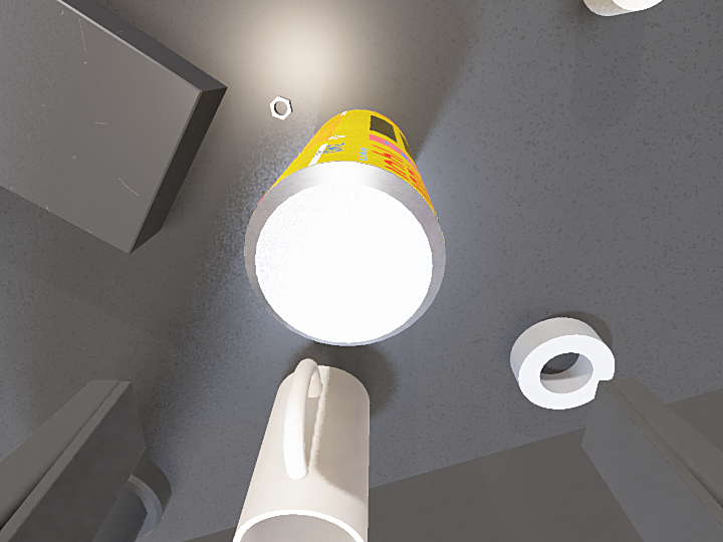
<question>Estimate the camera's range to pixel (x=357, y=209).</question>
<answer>About 10 cm.</answer>
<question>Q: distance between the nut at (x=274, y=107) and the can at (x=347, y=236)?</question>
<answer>roughly 14 cm</answer>
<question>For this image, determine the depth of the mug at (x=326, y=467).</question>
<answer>Somewhere near 22 cm.</answer>
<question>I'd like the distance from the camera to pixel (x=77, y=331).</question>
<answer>Its depth is about 28 cm.</answer>
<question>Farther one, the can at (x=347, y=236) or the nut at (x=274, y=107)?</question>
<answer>It would be the nut.</answer>
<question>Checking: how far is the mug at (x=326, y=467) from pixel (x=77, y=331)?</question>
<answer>I get 19 cm.</answer>
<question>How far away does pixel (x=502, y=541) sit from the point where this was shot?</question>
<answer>About 165 cm from the camera.</answer>
